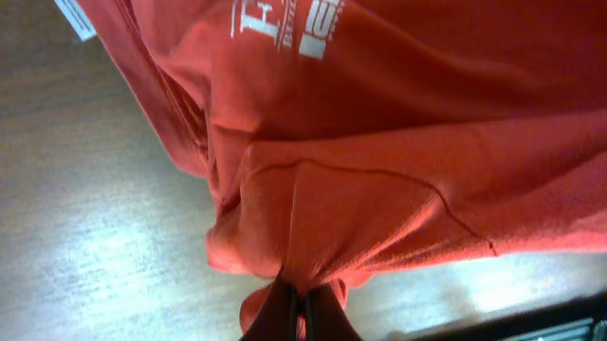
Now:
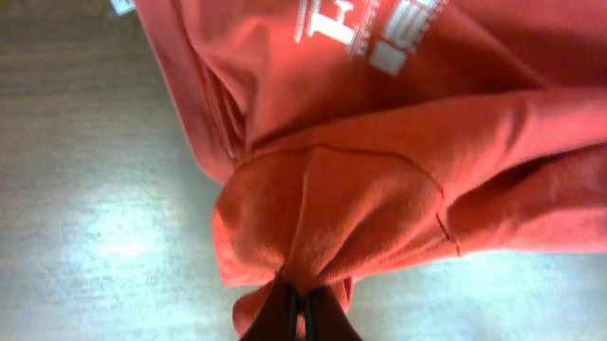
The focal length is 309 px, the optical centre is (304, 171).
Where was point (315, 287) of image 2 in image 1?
on the gripper
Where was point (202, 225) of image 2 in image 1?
[177, 211]
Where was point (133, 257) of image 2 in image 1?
[121, 247]
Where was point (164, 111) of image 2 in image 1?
[131, 115]
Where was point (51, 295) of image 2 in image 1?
[51, 293]
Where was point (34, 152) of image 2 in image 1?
[22, 165]
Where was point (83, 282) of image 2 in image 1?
[79, 277]
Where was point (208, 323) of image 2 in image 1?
[196, 300]
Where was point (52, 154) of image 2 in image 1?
[38, 164]
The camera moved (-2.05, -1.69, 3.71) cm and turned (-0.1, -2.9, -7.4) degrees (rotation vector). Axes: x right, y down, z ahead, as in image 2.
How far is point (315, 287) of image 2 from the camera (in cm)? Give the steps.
Match in image 1: it moves with the camera, so can't triangulate
Depth by eye ~ 7.6 cm
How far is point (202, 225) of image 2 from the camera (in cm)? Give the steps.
Match in image 1: (177, 211)
Lens distortion: small
Corrected for the turn = (177, 211) rotated by (0.1, 2.9, 7.4) degrees = (191, 194)
Parallax in y = 194 - 225 = -31 px
Pixels from centre = 194 - 171 = 23 px
Depth = (focal length * move down - pixels from centre * move ahead) / parallax = (309 * (-1.69) - 23 * 3.71) / (-31) = (-522.21 - 85.33) / (-31) = -607.54 / (-31) = 19.6 cm
